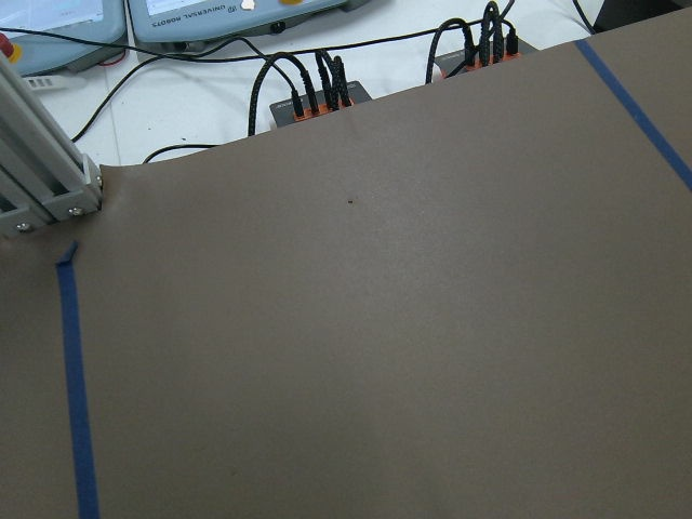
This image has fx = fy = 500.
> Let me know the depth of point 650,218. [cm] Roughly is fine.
32 cm.
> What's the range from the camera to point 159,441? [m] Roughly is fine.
0.27 m.
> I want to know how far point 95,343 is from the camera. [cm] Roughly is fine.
30 cm.
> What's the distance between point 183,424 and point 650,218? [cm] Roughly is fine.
31 cm.
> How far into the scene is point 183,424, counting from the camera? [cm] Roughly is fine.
27 cm.
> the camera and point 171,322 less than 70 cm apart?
Yes.
